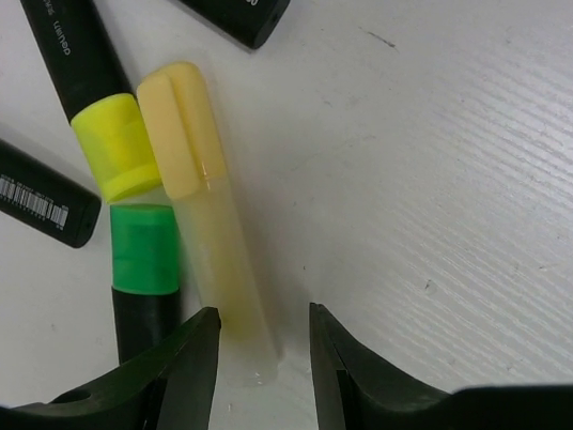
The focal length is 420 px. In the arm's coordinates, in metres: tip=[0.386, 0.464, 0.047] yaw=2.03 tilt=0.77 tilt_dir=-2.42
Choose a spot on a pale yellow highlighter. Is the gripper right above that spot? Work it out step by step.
Pale yellow highlighter: pixel (203, 202)
Going straight down, the gripper lands at: (272, 306)
Offset right in the image ≈ -0.020 m
Offset up in the image ≈ 0.039 m
Image right, in the arm's axes = (cos(yaw), sin(yaw)) = (cos(2.03), sin(2.03)) = (-0.443, 0.896)
Image up, in the arm's axes = (-sin(yaw), cos(yaw)) = (-0.896, -0.443)
Move = offset right × image right + offset up × image up = -0.020 × (-0.443, 0.896) + 0.039 × (-0.896, -0.443) = (-0.026, -0.035) m
New position = tip + move = (0.386, 0.464) + (-0.026, -0.035) = (0.360, 0.429) m
Distance to move = √((-0.026)² + (-0.035)²) = 0.044 m
Lined up (within 0.02 m)? 0.044 ≥ 0.02, so no
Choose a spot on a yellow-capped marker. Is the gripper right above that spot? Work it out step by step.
Yellow-capped marker: pixel (96, 95)
Going straight down, the gripper lands at: (272, 306)
Offset right in the image ≈ -0.057 m
Offset up in the image ≈ 0.077 m
Image right, in the arm's axes = (cos(yaw), sin(yaw)) = (cos(2.03), sin(2.03)) = (-0.443, 0.896)
Image up, in the arm's axes = (-sin(yaw), cos(yaw)) = (-0.896, -0.443)
Move = offset right × image right + offset up × image up = -0.057 × (-0.443, 0.896) + 0.077 × (-0.896, -0.443) = (-0.044, -0.085) m
New position = tip + move = (0.386, 0.464) + (-0.044, -0.085) = (0.342, 0.379) m
Distance to move = √((-0.044)² + (-0.085)²) = 0.096 m
Lined up (within 0.02 m)? 0.096 ≥ 0.02, so no
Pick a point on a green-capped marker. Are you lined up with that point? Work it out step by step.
Green-capped marker: pixel (143, 262)
Going straight down, the gripper lands at: (272, 306)
Offset right in the image ≈ -0.044 m
Offset up in the image ≈ 0.019 m
Image right, in the arm's axes = (cos(yaw), sin(yaw)) = (cos(2.03), sin(2.03)) = (-0.443, 0.896)
Image up, in the arm's axes = (-sin(yaw), cos(yaw)) = (-0.896, -0.443)
Move = offset right × image right + offset up × image up = -0.044 × (-0.443, 0.896) + 0.019 × (-0.896, -0.443) = (0.002, -0.048) m
New position = tip + move = (0.386, 0.464) + (0.002, -0.048) = (0.388, 0.416) m
Distance to move = √(0.002² + (-0.048)²) = 0.048 m
Lined up (within 0.02 m)? 0.048 ≥ 0.02, so no
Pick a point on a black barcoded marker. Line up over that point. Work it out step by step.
Black barcoded marker: pixel (15, 182)
Going straight down, the gripper lands at: (272, 306)
Offset right in the image ≈ -0.100 m
Offset up in the image ≈ 0.048 m
Image right, in the arm's axes = (cos(yaw), sin(yaw)) = (cos(2.03), sin(2.03)) = (-0.443, 0.896)
Image up, in the arm's axes = (-sin(yaw), cos(yaw)) = (-0.896, -0.443)
Move = offset right × image right + offset up × image up = -0.100 × (-0.443, 0.896) + 0.048 × (-0.896, -0.443) = (0.001, -0.111) m
New position = tip + move = (0.386, 0.464) + (0.001, -0.111) = (0.387, 0.353) m
Distance to move = √(0.001² + (-0.111)²) = 0.111 m
Lined up to begin with (within 0.02 m)? 0.111 ≥ 0.02, so no
